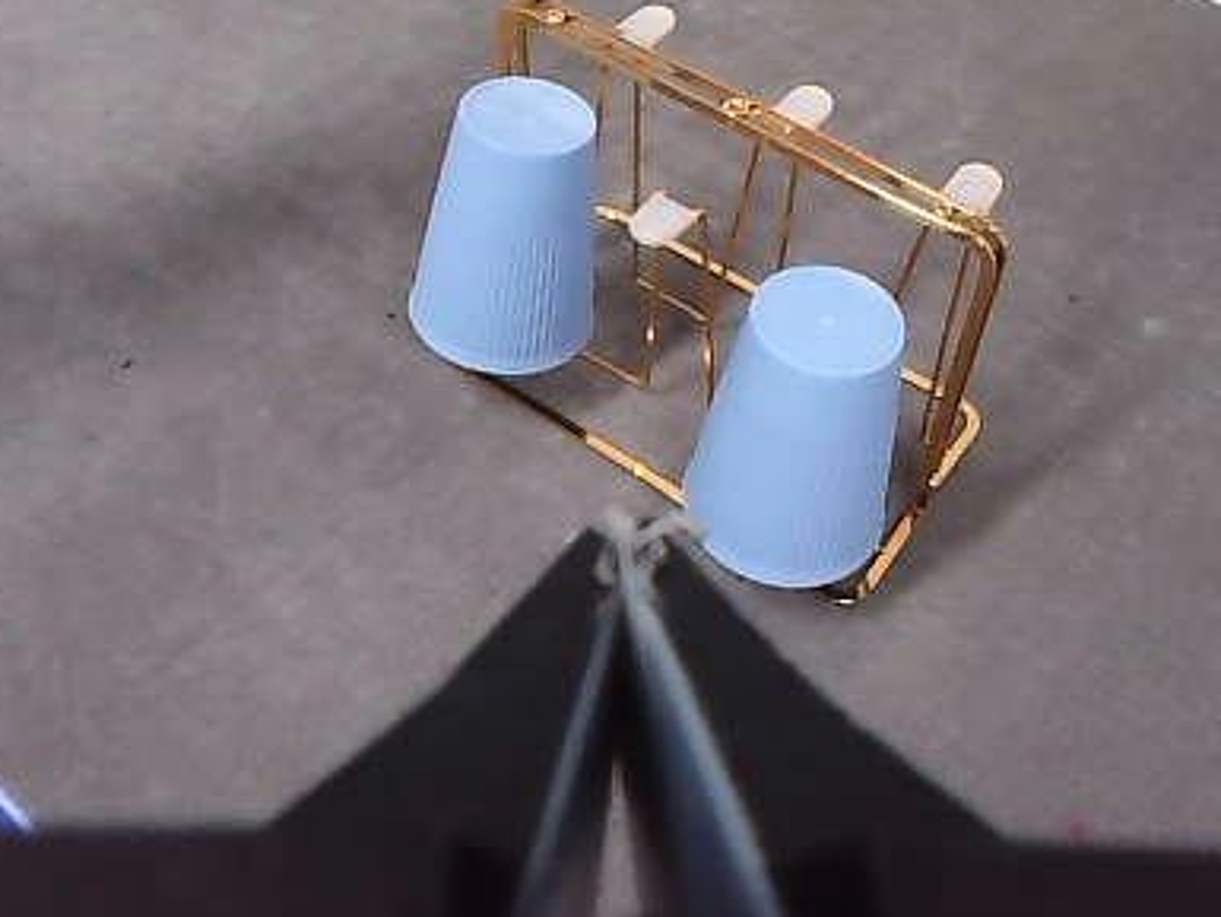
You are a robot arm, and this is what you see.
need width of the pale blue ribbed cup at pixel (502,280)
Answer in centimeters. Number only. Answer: 6.3
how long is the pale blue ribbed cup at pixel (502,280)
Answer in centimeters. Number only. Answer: 12.0
